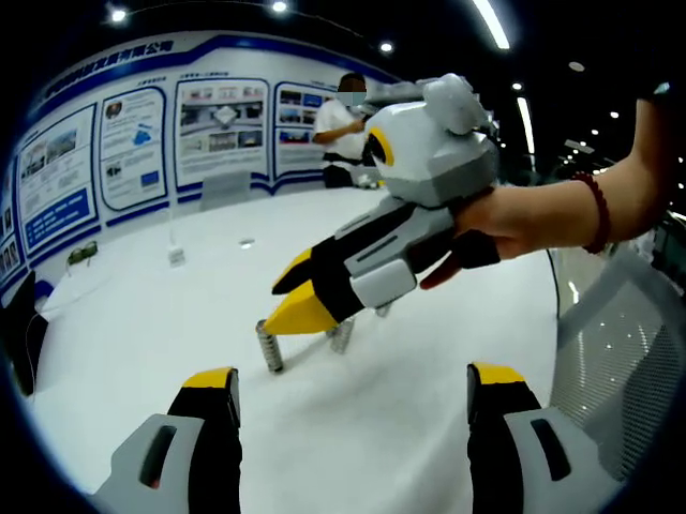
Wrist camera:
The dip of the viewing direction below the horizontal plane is 24°.
